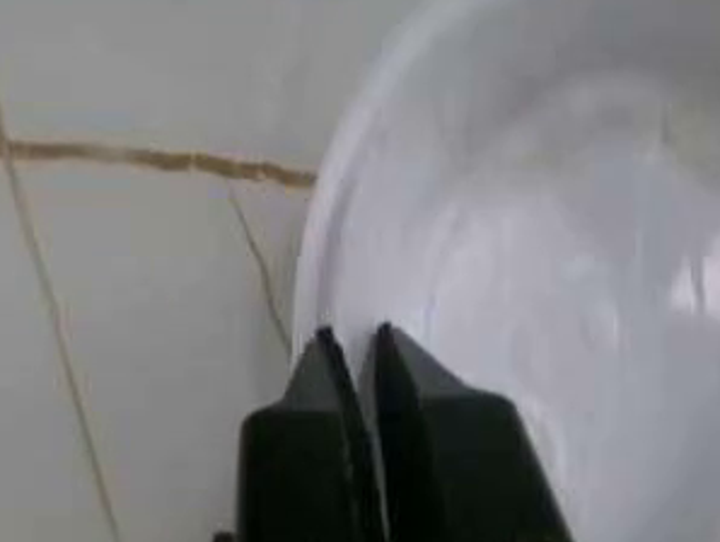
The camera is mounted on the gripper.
So how far away from us is the white lid at (x=718, y=252) in this picture? Answer in millimetres. Digits only.
=> 149
Give the depth of point (x=631, y=480) relative to the camera. Answer in millimetres. Digits only.
=> 139
Distance to point (x=639, y=446) exceeds distance to point (x=61, y=528) by how much? Answer in millimetres. Digits only.
=> 24
From where this photo was taken, how far away is point (x=443, y=124)? Answer in millimetres. Digits only.
=> 152
How far back from the lens is point (x=95, y=393)? Answer in millimetres. Digits only.
=> 133
100 mm — is point (x=254, y=168) closer than that to the camera?
=> No
How far do you reckon the white lid at (x=718, y=252) is from point (x=61, y=528)? Answer in millimetres. Digits only.
=> 120
Point (x=13, y=405) — depth? Answer in millimetres. Digits only.
=> 127
